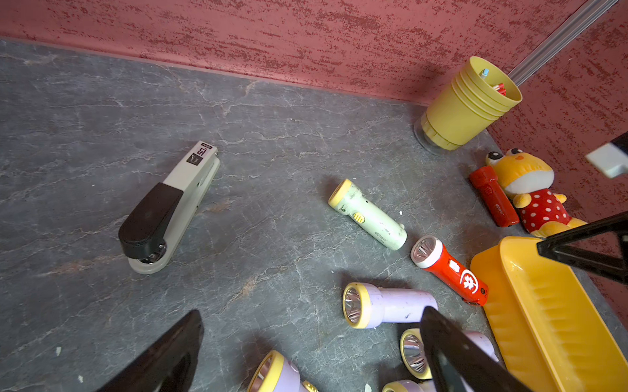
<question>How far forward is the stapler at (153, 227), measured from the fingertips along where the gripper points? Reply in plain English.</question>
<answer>Only counting the approach direction, the stapler is forward of the fingertip plane by 98 mm.</answer>
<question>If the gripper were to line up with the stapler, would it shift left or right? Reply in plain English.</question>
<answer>Relative to the end effector, the stapler falls on the left.</answer>
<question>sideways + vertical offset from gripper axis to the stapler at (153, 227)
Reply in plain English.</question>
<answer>The in-plane displacement from the gripper axis to the stapler at (153, 227) amounts to 138 mm left and 24 mm down.</answer>
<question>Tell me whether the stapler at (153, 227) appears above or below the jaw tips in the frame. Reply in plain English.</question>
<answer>The stapler at (153, 227) appears above the jaw tips in the frame.</answer>
